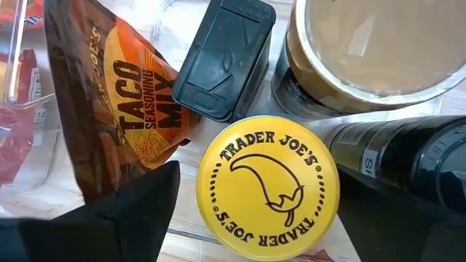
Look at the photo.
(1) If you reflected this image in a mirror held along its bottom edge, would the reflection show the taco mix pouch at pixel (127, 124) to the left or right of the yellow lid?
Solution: left
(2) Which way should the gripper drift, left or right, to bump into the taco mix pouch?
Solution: left
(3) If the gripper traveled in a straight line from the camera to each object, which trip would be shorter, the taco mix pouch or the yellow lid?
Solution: the yellow lid
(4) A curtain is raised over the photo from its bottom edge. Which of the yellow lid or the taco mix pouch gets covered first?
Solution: the yellow lid
